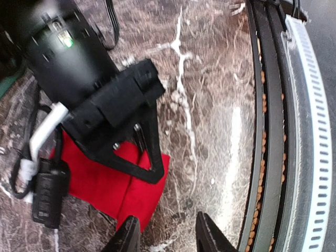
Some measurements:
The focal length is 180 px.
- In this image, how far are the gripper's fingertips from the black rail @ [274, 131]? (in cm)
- About 16.8 cm from the black rail @ [274, 131].
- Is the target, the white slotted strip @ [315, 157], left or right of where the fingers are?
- I'm going with right.
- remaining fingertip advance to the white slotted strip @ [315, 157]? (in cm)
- 7.6 cm in the pointing direction.
